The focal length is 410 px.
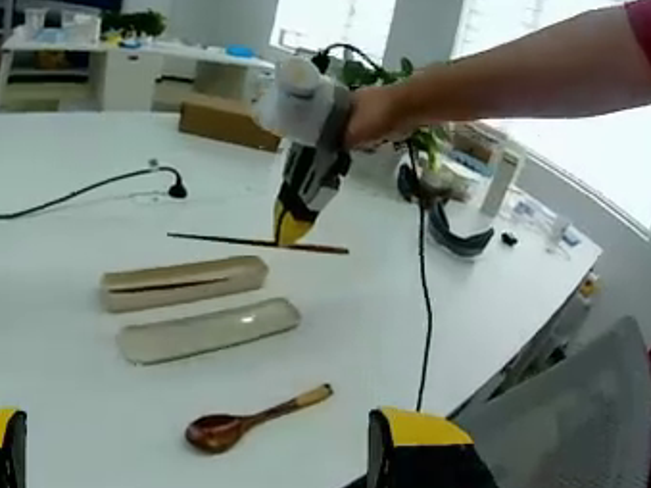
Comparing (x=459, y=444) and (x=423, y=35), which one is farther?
(x=423, y=35)

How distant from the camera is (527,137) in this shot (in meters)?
2.60

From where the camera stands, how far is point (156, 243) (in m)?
0.59

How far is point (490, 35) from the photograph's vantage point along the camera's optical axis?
2.67 m

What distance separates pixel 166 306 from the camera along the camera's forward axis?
0.48 metres

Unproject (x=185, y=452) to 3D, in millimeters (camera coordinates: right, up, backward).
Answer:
(-119, -197, -327)

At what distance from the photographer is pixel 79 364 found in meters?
0.36

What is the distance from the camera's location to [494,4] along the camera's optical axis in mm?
2578

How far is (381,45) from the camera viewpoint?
3540mm

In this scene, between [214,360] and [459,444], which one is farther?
[214,360]

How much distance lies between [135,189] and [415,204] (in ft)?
2.47

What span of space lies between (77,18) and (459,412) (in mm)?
4056

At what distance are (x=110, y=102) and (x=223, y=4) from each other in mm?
3547

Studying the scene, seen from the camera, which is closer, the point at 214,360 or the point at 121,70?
the point at 214,360

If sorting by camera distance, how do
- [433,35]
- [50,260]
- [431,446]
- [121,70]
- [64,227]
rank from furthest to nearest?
[433,35] → [121,70] → [64,227] → [50,260] → [431,446]

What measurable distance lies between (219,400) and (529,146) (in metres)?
2.85

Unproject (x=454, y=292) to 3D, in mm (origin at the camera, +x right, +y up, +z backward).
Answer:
(256, -94, -766)

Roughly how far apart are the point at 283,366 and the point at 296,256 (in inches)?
10.10

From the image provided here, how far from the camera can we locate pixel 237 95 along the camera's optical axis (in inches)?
138.76

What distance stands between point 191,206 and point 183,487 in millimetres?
535

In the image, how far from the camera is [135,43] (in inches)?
112.97

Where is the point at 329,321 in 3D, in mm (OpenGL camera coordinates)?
(8, -109, -571)

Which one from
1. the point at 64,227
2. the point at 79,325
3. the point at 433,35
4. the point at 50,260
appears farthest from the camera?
the point at 433,35
